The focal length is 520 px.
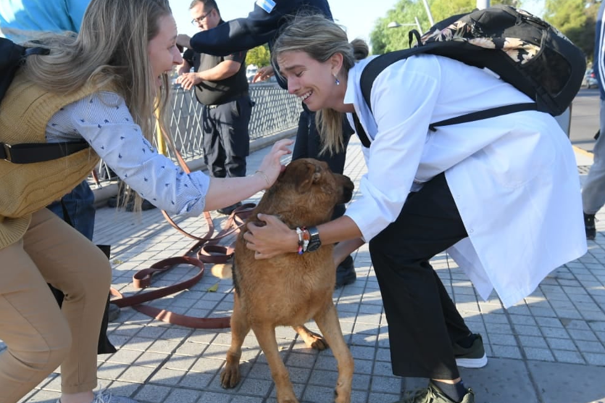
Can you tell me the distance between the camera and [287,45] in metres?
2.54

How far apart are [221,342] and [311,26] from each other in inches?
82.4

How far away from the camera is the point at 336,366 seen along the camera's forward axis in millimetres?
3106

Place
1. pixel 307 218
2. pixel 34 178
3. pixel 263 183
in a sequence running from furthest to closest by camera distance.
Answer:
pixel 307 218 > pixel 263 183 > pixel 34 178

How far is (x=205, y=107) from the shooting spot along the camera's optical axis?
6700mm

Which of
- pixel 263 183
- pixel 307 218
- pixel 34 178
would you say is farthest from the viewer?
pixel 307 218

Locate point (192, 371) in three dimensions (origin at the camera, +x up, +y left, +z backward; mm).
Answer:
(-1014, 659, -3078)

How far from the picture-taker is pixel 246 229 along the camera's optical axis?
2.64 m

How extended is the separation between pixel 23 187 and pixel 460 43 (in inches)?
75.5

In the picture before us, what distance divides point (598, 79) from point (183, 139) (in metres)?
7.73

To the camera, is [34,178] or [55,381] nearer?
[34,178]

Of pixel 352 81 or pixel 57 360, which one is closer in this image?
pixel 57 360

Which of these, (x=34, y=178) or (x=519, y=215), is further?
(x=519, y=215)

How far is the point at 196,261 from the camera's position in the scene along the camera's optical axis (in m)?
4.62

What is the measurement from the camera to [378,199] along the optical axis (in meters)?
2.31

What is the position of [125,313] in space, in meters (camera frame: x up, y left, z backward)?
(-0.85, 1.34, -3.89)

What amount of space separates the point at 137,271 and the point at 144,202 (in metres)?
2.50

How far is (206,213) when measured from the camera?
5.70 m

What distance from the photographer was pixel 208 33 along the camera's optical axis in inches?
150

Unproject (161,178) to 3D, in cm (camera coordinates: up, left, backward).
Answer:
(9, 53, -193)

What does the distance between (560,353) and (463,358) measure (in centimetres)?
65

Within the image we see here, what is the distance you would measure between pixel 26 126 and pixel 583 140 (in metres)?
15.1

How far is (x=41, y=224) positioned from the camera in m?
2.28
